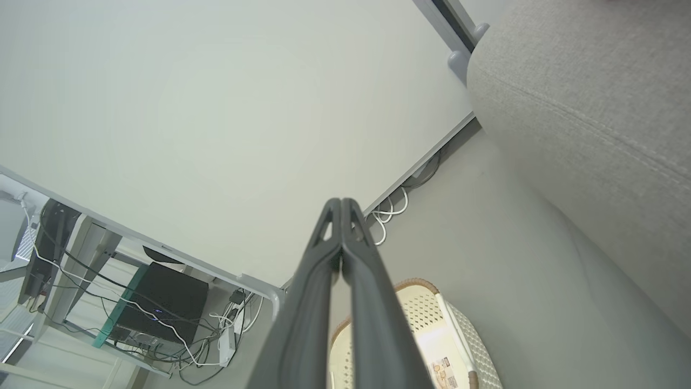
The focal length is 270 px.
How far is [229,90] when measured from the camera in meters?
0.606

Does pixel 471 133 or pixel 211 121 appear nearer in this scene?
pixel 211 121

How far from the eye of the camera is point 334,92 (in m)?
0.638

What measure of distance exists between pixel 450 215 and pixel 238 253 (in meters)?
0.676

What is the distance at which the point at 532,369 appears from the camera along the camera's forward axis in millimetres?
396

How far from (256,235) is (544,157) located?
785 mm

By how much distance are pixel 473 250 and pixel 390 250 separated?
257 millimetres

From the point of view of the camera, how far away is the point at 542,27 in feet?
0.871

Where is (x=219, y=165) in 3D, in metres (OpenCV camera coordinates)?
(-0.331, -0.071, 0.704)

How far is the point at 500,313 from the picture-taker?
0.476 m

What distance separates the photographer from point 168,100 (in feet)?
1.974

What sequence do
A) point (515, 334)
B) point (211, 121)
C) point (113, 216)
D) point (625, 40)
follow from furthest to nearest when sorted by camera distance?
point (113, 216) > point (211, 121) > point (515, 334) > point (625, 40)

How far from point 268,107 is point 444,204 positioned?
523 mm

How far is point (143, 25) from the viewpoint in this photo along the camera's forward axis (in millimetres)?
516

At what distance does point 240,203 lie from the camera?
2.551 feet

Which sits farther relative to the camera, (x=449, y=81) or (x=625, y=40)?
(x=449, y=81)

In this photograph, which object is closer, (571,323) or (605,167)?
(605,167)

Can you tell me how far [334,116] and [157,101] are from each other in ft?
1.361

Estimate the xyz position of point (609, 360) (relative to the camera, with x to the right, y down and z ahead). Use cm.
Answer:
(36.7, 23.3, 33.5)

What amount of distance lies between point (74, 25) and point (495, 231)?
980 millimetres

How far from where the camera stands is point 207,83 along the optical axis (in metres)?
0.593

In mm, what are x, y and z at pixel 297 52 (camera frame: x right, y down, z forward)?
(-102, -310, 580)

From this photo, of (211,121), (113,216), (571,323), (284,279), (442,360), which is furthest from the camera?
(284,279)
